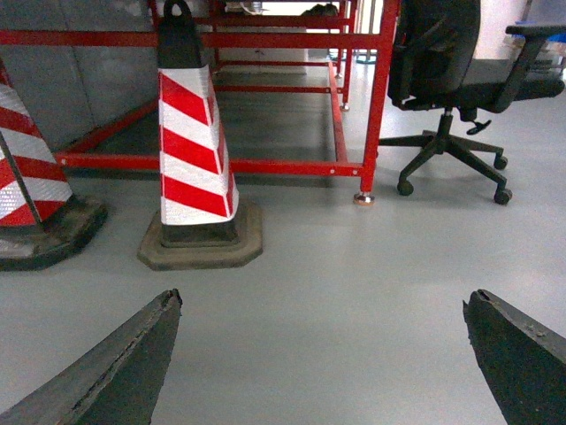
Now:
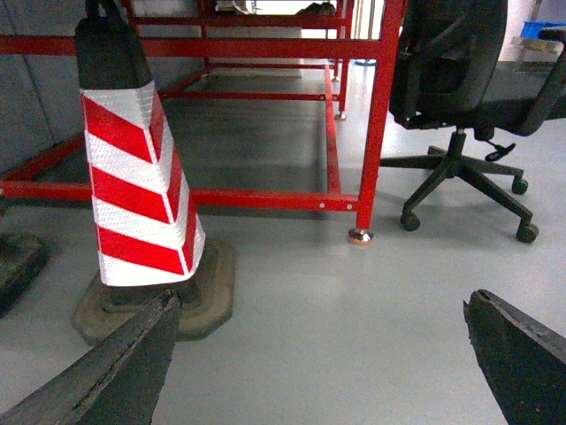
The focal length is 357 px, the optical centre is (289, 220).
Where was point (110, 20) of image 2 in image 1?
[184, 17]
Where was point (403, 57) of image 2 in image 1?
[399, 49]
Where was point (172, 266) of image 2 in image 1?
[218, 209]
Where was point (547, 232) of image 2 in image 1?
[520, 196]
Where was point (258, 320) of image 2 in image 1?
[284, 255]
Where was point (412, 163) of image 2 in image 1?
[406, 142]
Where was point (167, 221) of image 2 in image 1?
[216, 172]
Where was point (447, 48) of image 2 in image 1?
[435, 41]
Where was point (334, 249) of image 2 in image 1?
[342, 208]
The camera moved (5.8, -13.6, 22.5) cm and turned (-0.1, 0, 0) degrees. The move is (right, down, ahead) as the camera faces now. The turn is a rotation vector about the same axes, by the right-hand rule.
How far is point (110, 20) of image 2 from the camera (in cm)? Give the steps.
In image 1: (184, 17)
Lens distortion: small
Corrected for the turn = (184, 17) rotated by (0.1, 0, 0) degrees = (184, 16)
Disparity in x = 184 - 110 = 74 px
Pixels from centre = 184 - 289 = -105 px
Depth = (focal length * move right - pixels from centre * move ahead) / disparity = (357 * 5.8 - (-105) * 22.5) / 74 = (2070.6 - (-2362.5)) / 74 = 4433.1 / 74 = 59.9 cm
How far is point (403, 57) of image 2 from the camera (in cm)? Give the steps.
In image 1: (399, 49)
Lens distortion: small
Corrected for the turn = (399, 49) rotated by (0.1, 0, 0) degrees = (399, 48)
Disparity in y = 48 - 57 = -9 px, too small to triangulate
Estimated depth ≈ 106.8 cm
